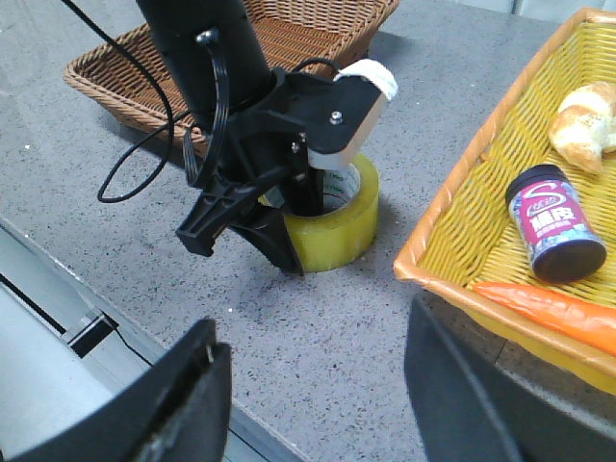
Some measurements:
How much do the fingers need to go left or right to get in line with the yellow basket at 465,243? Roughly is fine. Answer: right by 4 inches
What's the approach-axis offset to the carrot at 589,322 from the fingertips? Roughly is fine. Answer: 6 inches
How far forward of the tool tip is the yellow basket at 465,243, along the tool axis? Roughly is fine. Answer: 9 inches
